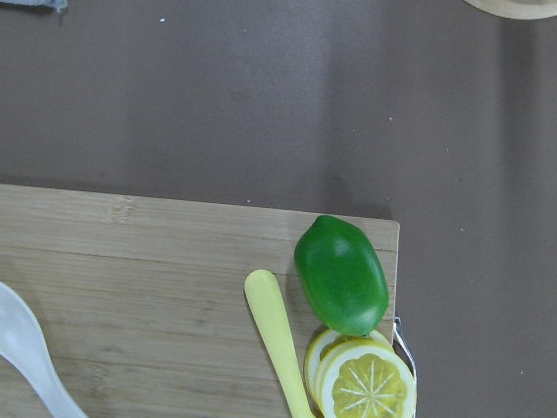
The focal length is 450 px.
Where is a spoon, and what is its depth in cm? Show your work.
Location: (262, 287)
Opposite edges: (267, 350), (292, 341)
Size in pixels = sqrt((292 - 267)**2 + (350 - 341)**2) = 27 px
Actual size ~ 1.7 cm
Depth = focal length * actual size / size in pixels = 450 * 1.7 / 27 = 28.3 cm
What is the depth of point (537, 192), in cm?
31.8
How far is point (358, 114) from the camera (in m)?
0.327
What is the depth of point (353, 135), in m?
0.325
